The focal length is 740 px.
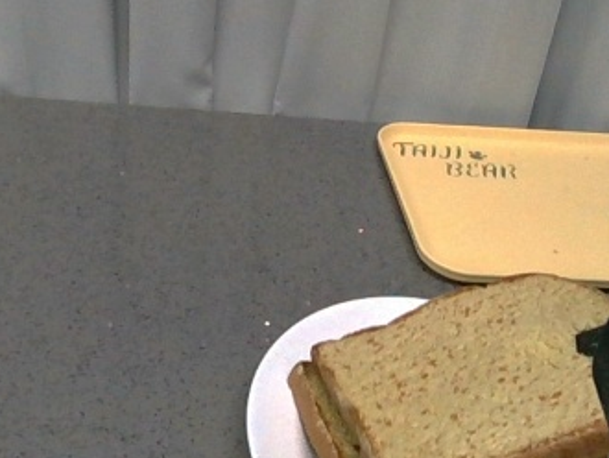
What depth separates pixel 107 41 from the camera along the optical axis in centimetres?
68.4

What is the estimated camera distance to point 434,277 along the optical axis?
0.55 metres

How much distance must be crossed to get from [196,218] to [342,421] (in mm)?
247

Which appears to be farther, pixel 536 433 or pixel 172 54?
pixel 172 54

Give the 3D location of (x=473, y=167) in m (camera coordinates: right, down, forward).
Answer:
(0.151, -0.056, 0.689)

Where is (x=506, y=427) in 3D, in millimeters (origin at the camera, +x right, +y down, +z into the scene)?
(90, 90, 349)

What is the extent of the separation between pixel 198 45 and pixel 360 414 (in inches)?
17.86

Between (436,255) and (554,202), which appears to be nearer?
(436,255)

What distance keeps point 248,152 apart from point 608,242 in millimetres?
309

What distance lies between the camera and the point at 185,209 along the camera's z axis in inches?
23.09

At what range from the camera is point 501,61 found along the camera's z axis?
717 millimetres

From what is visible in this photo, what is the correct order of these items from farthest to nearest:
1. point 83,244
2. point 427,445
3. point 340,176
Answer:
point 340,176 → point 83,244 → point 427,445

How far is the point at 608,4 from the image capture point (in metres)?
0.70

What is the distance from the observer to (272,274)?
0.53 meters

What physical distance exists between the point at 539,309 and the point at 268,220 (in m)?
0.24

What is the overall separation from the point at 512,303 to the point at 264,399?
14.1cm

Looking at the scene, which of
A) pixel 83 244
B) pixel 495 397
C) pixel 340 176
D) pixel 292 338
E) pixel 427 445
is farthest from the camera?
pixel 340 176

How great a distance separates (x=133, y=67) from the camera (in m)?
0.70

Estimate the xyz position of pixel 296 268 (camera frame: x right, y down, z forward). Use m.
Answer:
(-0.007, 0.029, 0.540)

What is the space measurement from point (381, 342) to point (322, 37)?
0.40 meters

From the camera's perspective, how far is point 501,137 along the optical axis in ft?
2.42

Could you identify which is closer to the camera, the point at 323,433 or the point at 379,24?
the point at 323,433

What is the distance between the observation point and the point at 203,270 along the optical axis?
0.52 meters
